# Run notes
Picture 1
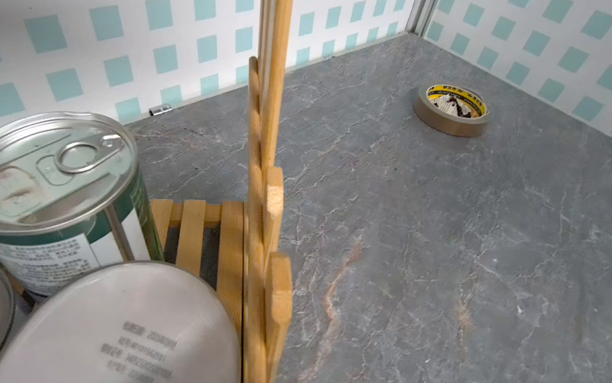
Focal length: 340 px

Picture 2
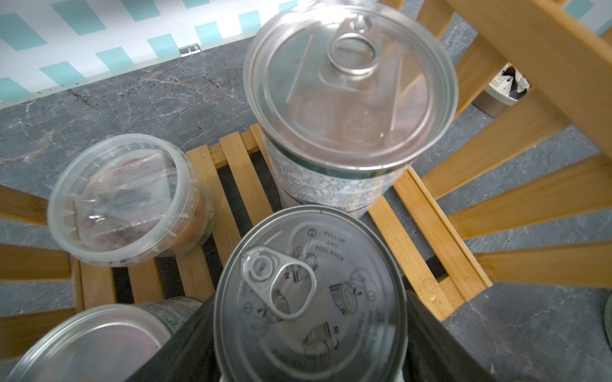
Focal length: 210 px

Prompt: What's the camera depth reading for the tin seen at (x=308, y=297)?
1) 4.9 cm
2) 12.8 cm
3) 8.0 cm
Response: 3

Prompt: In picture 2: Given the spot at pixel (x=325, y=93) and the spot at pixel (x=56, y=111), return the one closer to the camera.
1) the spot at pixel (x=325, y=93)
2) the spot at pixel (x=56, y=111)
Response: 1

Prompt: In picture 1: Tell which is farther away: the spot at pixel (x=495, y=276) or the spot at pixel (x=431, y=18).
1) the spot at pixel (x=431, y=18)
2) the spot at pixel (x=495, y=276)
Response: 1

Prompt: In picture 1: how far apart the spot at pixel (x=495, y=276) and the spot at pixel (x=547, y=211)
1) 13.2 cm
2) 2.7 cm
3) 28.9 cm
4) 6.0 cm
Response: 1

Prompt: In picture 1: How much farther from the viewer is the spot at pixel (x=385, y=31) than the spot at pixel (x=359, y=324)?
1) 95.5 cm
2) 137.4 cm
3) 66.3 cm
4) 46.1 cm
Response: 4

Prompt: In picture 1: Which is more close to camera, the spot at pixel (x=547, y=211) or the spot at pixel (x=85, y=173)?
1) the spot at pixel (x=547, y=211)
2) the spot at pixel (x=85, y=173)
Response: 2

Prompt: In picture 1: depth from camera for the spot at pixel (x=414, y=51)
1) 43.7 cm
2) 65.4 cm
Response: 2

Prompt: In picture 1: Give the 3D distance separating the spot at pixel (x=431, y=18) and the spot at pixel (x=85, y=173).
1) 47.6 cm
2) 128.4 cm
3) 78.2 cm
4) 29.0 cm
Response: 3

